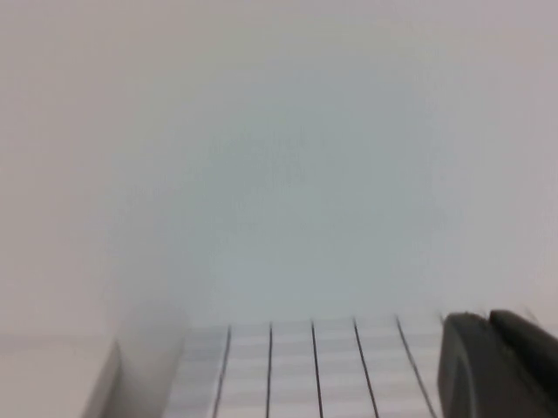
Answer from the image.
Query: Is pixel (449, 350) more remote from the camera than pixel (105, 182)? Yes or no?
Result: No
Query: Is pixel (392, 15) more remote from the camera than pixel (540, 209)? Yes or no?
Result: No
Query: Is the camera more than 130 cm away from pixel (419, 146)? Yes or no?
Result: No
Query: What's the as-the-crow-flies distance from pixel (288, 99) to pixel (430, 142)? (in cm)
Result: About 14.7 cm
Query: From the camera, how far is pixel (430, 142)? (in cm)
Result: About 52.0 cm
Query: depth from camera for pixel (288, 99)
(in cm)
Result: About 50.3 cm
